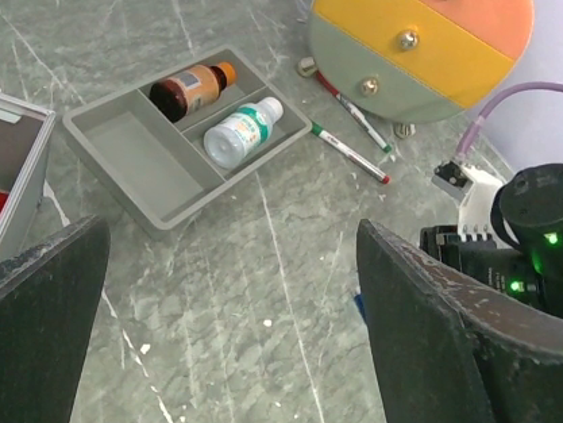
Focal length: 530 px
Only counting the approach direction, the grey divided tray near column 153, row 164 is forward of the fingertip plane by 26 cm.
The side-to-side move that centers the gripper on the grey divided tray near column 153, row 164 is 10 cm to the left.
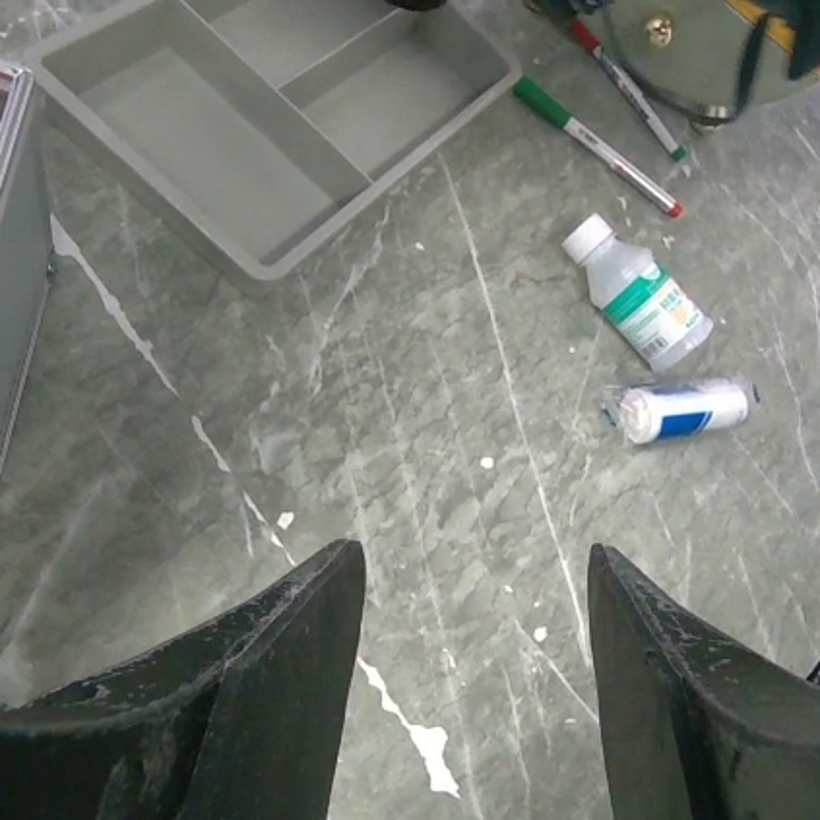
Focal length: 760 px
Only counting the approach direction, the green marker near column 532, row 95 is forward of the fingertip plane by 43 cm.
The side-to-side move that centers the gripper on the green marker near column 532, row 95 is 1 cm to the right.
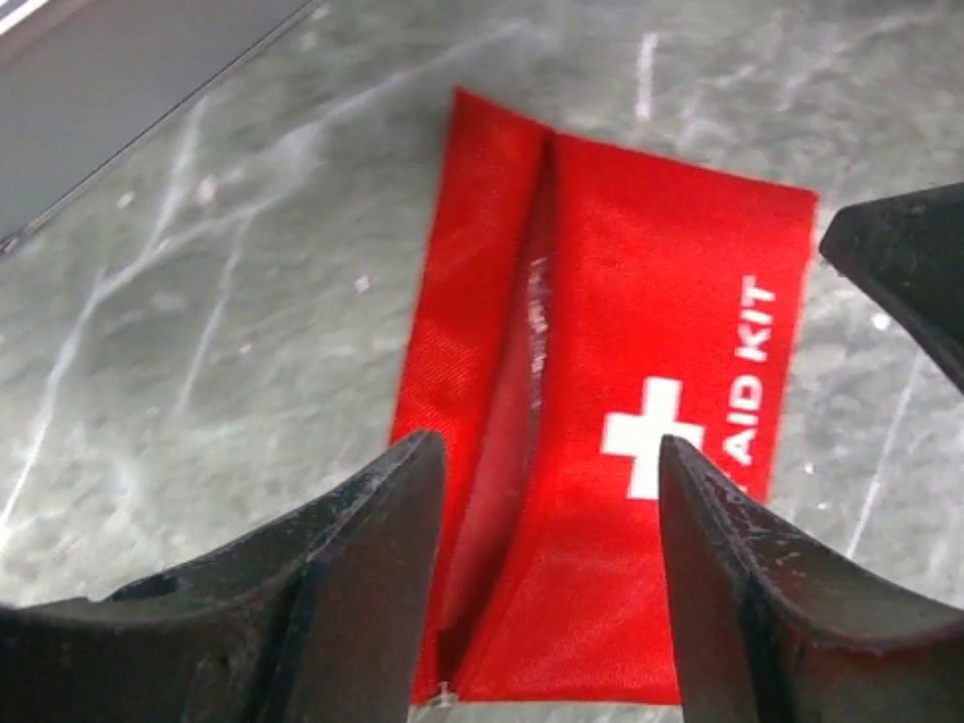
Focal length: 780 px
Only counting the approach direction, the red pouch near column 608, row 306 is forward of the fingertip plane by 8 cm.
